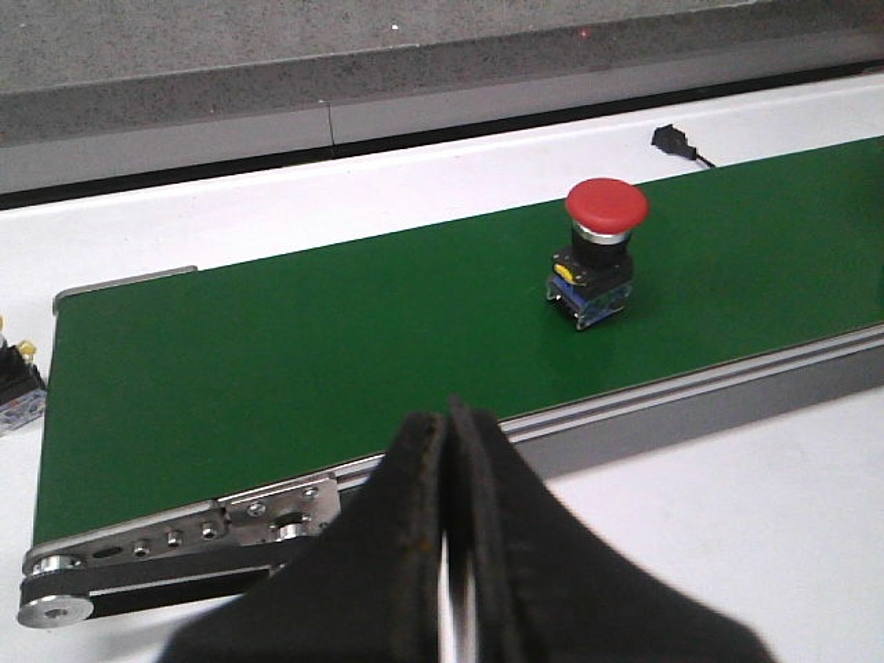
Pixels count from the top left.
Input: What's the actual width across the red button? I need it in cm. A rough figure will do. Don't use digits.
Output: four centimetres
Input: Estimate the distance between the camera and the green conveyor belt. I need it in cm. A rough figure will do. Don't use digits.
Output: thirty-four centimetres
